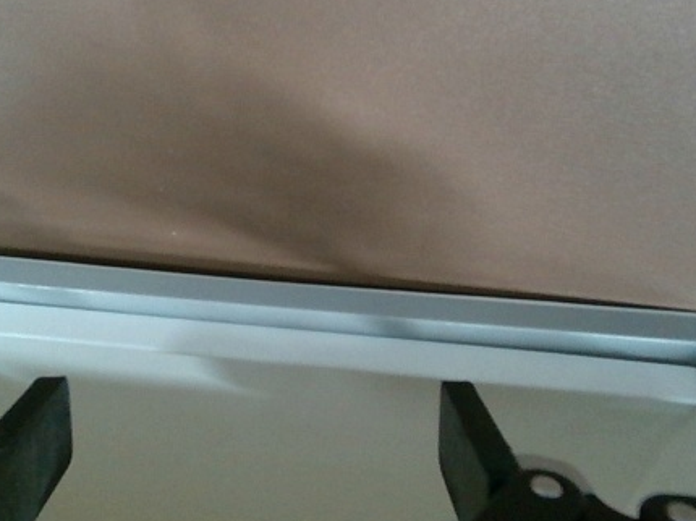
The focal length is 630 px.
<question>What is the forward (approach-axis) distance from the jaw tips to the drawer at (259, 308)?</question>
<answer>18 millimetres from the fingertips.</answer>
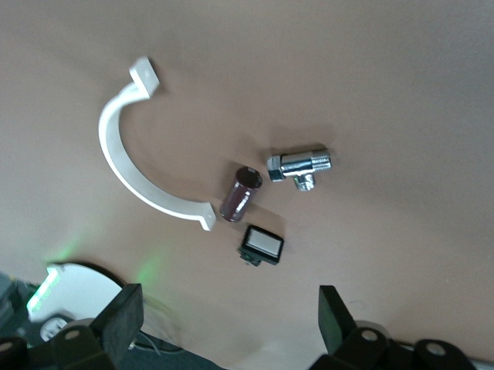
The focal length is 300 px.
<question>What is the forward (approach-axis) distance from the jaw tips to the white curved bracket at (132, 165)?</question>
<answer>193 millimetres from the fingertips.</answer>
